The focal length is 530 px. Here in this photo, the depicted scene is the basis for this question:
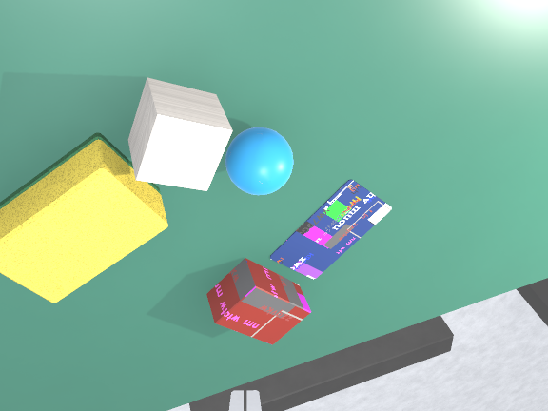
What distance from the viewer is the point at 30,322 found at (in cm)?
36.9

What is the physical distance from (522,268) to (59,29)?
0.459 m

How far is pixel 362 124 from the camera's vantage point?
0.346m

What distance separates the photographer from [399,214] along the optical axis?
16.32 inches

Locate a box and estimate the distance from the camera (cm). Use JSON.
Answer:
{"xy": [257, 303], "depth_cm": 38.3}

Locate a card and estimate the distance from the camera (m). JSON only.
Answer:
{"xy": [331, 230], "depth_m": 0.401}

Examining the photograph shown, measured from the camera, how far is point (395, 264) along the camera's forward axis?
454mm

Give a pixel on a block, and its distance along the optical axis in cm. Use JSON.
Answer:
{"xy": [178, 135], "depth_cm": 26.3}

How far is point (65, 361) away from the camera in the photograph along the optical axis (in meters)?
0.406

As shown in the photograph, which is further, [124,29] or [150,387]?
[150,387]

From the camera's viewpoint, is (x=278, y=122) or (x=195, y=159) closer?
(x=195, y=159)

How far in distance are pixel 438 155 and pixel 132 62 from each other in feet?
0.735

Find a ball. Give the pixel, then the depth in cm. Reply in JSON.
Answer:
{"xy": [259, 161], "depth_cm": 29.4}

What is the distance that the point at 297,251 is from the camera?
0.405 metres

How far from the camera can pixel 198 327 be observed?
429mm

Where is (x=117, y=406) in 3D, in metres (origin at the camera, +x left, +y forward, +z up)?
(0.137, 0.465, -0.176)

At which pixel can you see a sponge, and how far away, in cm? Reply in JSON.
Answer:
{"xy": [71, 221], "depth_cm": 28.0}

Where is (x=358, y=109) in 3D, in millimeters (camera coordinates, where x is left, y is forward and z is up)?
(-53, 338, 60)

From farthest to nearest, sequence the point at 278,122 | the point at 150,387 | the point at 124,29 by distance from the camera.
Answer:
1. the point at 150,387
2. the point at 278,122
3. the point at 124,29

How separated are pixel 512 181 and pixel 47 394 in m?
0.409

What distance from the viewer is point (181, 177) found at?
280 mm

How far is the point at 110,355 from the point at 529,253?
386mm
